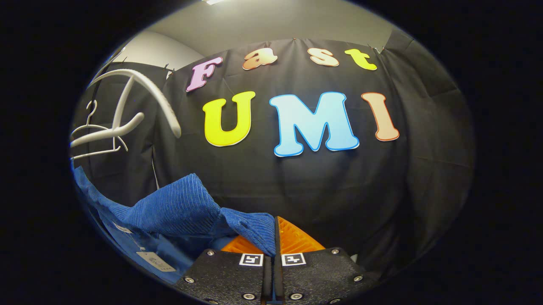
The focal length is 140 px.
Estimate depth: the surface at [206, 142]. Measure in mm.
647
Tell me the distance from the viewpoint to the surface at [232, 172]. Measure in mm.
580
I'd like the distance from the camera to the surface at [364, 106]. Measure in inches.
19.4
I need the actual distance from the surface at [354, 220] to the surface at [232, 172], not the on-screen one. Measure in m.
0.604
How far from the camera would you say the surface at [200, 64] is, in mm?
753
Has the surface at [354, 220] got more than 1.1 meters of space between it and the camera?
Nope.
